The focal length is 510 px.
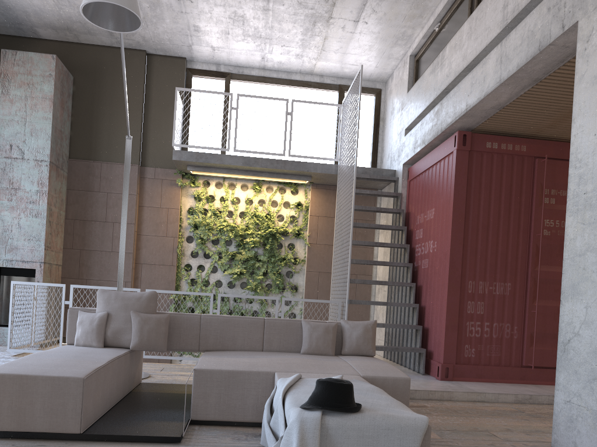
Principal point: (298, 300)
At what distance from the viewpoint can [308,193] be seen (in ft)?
30.8

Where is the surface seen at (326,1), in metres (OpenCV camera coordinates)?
(0.38, -4.13, 7.05)

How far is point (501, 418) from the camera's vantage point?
4.79 metres

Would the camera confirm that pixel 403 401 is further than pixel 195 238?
No

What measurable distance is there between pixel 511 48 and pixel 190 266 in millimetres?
6266

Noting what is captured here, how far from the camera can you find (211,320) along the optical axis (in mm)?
4971

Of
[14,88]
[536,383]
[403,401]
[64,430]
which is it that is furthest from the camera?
[14,88]

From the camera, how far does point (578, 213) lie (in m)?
3.75

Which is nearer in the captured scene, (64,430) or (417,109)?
(64,430)

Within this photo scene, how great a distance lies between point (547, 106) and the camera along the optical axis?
5535 mm

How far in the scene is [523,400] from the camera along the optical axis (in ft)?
18.5

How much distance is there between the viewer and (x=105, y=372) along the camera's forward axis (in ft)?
12.4

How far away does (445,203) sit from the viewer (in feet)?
21.7

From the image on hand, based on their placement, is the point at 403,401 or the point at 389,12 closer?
the point at 403,401

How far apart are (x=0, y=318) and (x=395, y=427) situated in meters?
7.54

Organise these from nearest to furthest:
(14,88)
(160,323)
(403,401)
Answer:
(403,401) < (160,323) < (14,88)

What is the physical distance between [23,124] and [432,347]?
6.93 meters

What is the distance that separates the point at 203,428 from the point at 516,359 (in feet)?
14.3

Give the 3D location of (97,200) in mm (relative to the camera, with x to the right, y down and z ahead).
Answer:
(-3429, -1708, 8727)

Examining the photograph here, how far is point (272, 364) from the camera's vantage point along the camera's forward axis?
4.19 m

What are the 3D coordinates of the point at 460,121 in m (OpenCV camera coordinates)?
(1.95, -2.15, 6.16)

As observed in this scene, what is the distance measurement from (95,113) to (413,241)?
577cm

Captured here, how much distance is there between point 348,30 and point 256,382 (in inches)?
245
